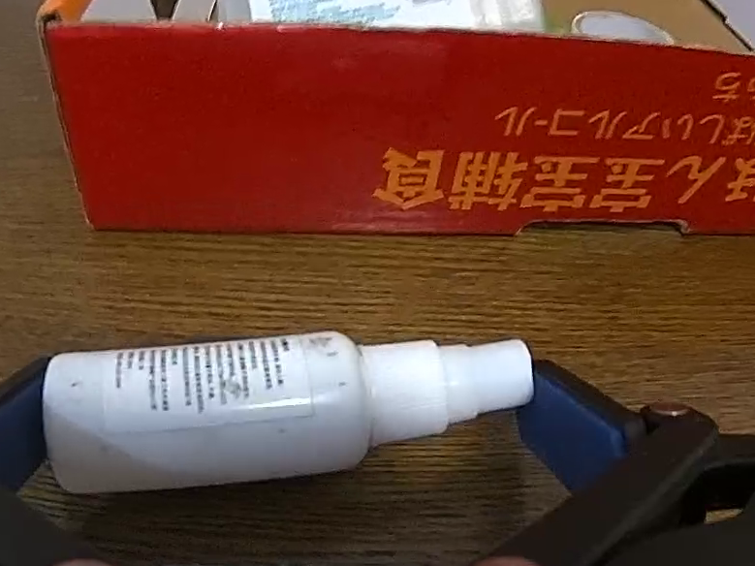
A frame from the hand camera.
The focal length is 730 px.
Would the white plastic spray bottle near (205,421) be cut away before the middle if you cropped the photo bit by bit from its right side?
no
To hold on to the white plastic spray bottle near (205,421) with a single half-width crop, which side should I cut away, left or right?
right
